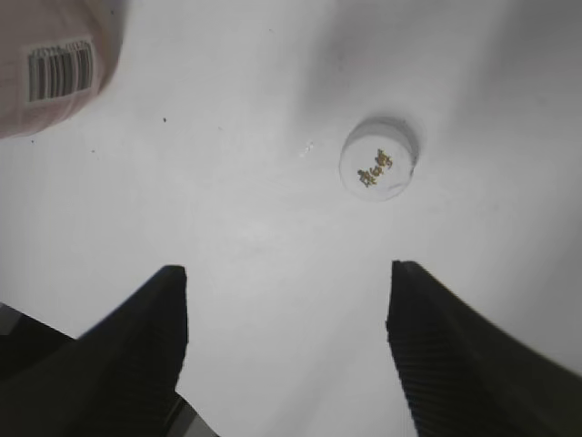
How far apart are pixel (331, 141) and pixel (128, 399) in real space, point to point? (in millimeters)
Approximately 125 millimeters.
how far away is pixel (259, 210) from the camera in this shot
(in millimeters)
Approximately 204 millimeters.
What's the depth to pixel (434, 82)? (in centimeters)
Approximately 16.2 centimeters.
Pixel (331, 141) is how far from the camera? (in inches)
Approximately 7.1 inches.
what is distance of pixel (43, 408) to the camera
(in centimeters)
Approximately 6.1 centimeters.
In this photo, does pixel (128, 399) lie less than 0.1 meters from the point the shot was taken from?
Yep.
